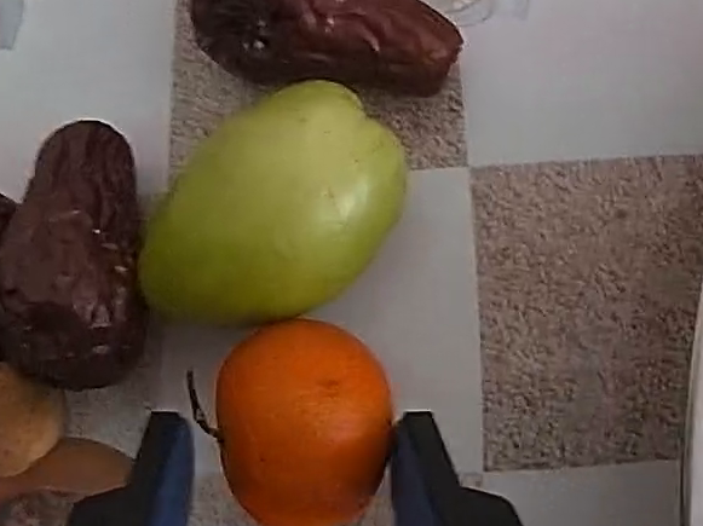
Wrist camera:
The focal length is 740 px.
Would it be false to say the small tan fruit at (0, 418) is to the right of the small orange fruit at (303, 397) from the camera's view?
yes
Compared with panning right, does panning the camera left carry less or more chance of the small tan fruit at (0, 418) blocking the middle of the view?
more
